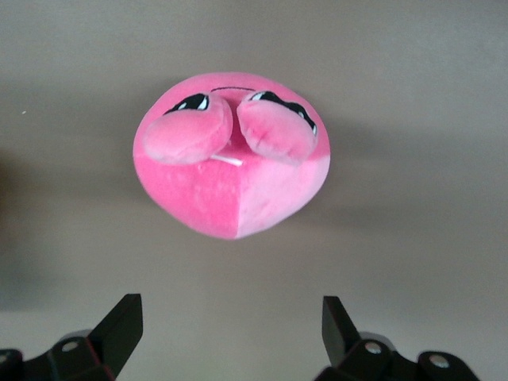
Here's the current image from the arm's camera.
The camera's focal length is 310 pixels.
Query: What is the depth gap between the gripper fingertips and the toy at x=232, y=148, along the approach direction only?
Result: 7.0 cm more.
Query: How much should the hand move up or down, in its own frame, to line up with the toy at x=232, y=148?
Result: It's 8.3 cm up in the gripper's frame.
